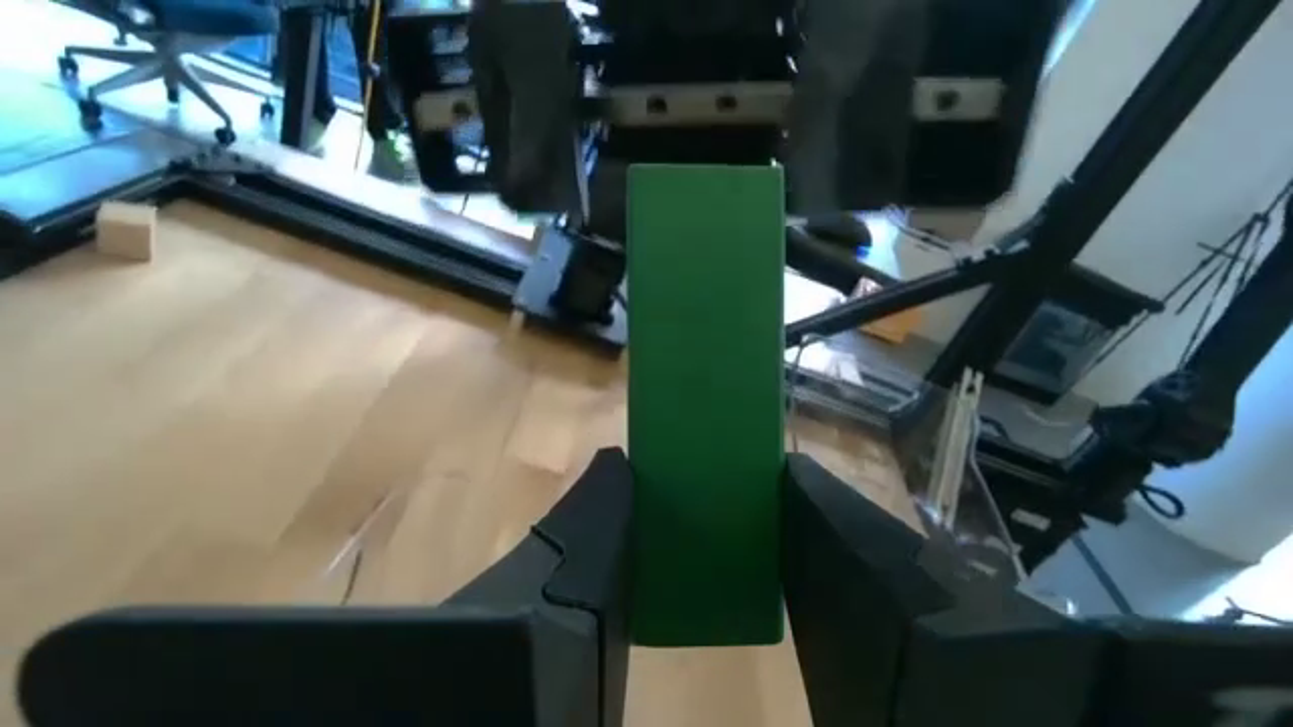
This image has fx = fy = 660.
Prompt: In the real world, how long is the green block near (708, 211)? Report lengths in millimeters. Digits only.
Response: 71

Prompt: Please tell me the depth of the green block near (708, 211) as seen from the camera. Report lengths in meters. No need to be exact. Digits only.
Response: 0.10

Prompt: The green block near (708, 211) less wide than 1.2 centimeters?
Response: Nope

